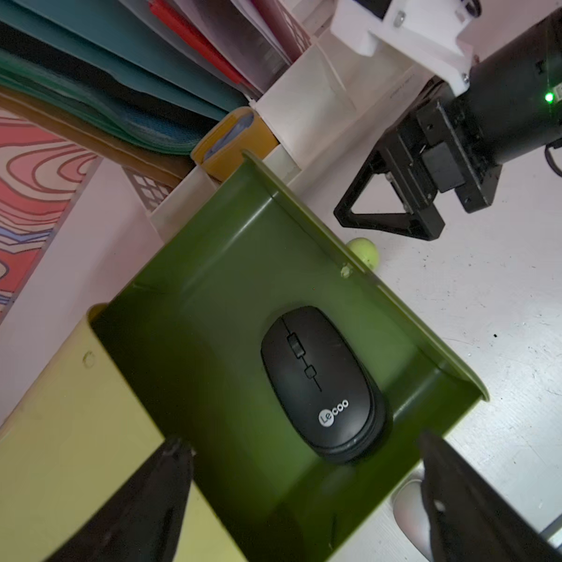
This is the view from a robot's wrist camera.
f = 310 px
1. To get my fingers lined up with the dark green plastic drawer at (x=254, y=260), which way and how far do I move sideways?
Left by 1.4 inches.
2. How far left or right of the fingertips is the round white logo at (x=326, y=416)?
Right by 0.6 inches.
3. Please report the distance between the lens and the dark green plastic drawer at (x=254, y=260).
~9.7 inches.
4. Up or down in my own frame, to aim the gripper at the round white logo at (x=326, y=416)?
Down.
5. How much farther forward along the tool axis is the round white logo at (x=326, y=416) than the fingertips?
~2.8 inches.
